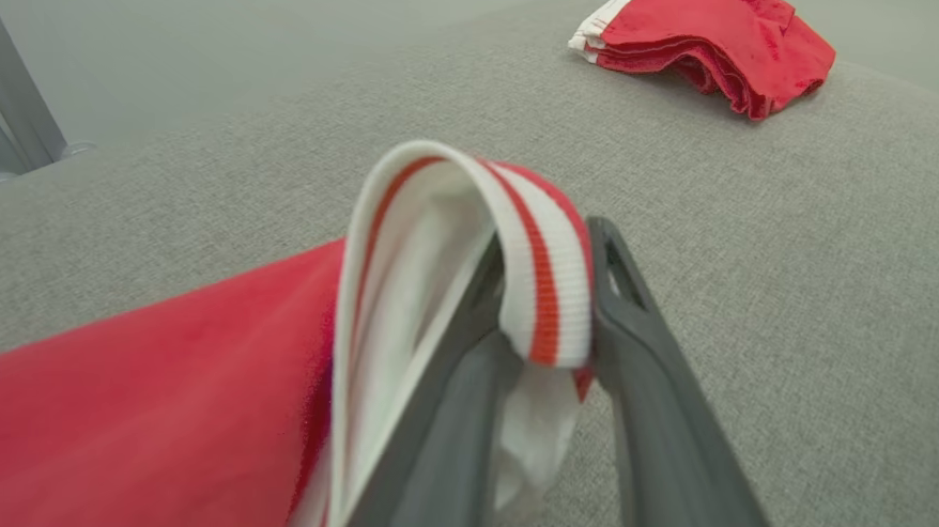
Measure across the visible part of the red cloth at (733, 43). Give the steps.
Actual span ≈ 15.0 cm
Opposite edges: (625, 6), (824, 76)
Apparent span = √((824 - 625)² + (76 - 6)²) = 211 px
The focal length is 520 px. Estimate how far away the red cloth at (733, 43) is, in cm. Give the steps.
Distance from the camera = focal length × actual span / apparent span = 520 × 15.0 / 211 = 37.0 cm
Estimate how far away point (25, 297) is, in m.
0.189
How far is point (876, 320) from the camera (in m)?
0.220
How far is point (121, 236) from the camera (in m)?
0.218
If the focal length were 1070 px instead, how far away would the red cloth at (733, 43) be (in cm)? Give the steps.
Distance from the camera = focal length × actual span / apparent span = 1070 × 15.0 / 211 = 76.1 cm
